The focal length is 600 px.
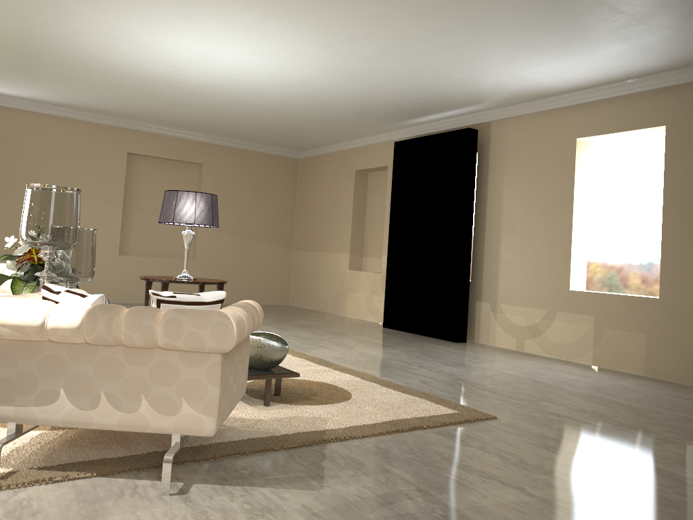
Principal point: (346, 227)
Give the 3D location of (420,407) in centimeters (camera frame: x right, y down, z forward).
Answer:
(38, 92, 307)

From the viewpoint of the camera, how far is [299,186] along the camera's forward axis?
30.2 ft

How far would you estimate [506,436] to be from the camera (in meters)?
2.69

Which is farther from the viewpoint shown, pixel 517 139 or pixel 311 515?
pixel 517 139

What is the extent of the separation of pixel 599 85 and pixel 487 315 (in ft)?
7.78

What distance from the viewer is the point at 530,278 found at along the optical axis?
5565 millimetres

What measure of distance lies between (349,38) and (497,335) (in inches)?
125

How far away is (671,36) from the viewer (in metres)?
3.99

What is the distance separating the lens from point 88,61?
5.40m

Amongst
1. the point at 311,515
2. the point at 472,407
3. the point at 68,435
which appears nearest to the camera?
the point at 311,515

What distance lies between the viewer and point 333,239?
8308 millimetres

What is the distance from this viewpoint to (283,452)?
7.45ft

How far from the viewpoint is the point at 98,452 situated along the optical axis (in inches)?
82.6

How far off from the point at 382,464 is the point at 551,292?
3.60 metres

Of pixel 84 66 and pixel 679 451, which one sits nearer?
pixel 679 451

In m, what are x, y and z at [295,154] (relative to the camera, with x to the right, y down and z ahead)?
(-0.78, -1.13, 9.18)

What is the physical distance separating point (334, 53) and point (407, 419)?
3025 millimetres

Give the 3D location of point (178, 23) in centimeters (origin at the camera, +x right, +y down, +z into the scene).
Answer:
(-122, -148, 435)

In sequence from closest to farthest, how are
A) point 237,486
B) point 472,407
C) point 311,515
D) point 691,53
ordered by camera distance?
point 311,515 → point 237,486 → point 472,407 → point 691,53

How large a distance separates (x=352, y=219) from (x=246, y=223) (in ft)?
5.63

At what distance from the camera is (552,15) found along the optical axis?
3779mm

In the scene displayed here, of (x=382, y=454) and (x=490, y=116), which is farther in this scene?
(x=490, y=116)

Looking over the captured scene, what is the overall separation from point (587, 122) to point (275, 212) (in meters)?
4.99
